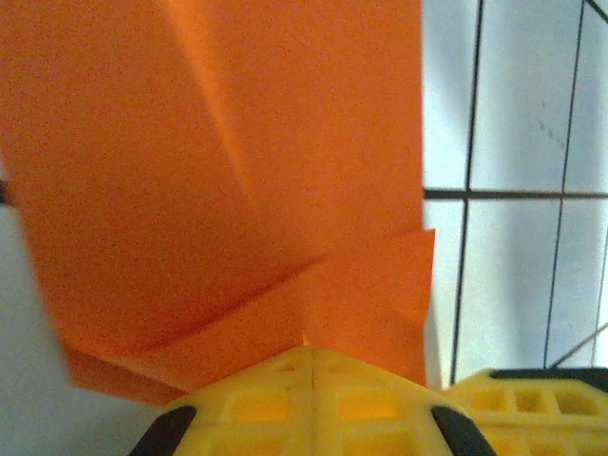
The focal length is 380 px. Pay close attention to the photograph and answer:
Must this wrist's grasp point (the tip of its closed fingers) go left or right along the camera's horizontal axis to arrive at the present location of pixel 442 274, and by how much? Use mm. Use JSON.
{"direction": "right", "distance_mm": 48}

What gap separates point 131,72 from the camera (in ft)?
0.21

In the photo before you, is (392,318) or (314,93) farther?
(392,318)

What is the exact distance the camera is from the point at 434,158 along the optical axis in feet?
0.40

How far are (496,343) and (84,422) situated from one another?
16.2 centimetres

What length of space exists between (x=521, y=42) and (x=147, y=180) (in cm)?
15.7

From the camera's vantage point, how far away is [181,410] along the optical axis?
2.49 inches

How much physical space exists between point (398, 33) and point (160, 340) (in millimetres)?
98

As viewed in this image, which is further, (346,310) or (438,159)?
(438,159)

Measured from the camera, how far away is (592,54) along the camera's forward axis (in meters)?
0.20

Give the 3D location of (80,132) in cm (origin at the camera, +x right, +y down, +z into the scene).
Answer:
(-3.6, -1.6, 6.0)

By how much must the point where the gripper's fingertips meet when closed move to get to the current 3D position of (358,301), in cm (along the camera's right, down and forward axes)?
(1.4, -1.4, 1.1)

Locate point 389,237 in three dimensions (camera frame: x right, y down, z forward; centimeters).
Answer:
(2.5, 0.2, 11.1)

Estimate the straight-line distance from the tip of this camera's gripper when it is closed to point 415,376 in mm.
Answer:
53

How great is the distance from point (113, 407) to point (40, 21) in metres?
0.06

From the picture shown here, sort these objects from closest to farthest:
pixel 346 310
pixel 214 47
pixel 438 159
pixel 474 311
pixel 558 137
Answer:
pixel 214 47 → pixel 346 310 → pixel 438 159 → pixel 474 311 → pixel 558 137

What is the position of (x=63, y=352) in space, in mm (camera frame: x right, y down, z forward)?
(-40, 20, 62)

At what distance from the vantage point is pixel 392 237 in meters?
0.11

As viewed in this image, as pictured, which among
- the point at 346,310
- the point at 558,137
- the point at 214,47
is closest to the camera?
the point at 214,47

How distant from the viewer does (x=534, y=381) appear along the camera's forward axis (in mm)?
121

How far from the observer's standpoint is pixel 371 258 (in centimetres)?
10.7

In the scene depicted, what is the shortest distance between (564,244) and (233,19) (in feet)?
0.71

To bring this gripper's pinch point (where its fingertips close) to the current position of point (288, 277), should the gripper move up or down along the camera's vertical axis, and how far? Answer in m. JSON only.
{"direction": "up", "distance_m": 0.023}

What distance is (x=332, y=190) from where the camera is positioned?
0.311ft

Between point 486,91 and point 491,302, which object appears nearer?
point 486,91

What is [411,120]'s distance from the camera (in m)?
0.11

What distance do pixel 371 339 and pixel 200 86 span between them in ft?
0.27
